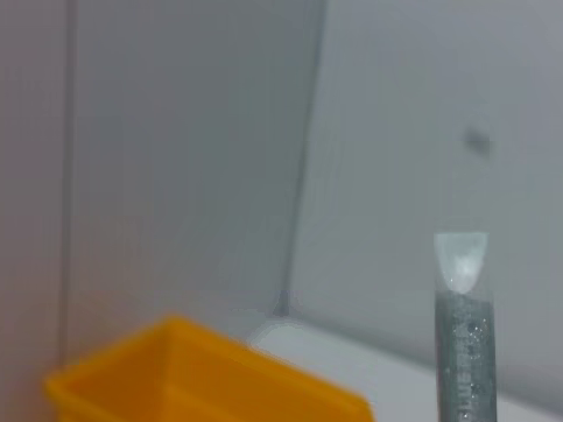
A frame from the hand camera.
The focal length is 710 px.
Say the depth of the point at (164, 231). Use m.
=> approximately 0.607m
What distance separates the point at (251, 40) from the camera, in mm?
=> approximately 662mm
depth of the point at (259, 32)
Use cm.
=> approximately 67.2cm
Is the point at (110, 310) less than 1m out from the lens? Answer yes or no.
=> yes
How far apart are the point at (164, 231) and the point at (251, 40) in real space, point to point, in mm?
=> approximately 199mm
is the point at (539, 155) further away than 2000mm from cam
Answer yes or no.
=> no
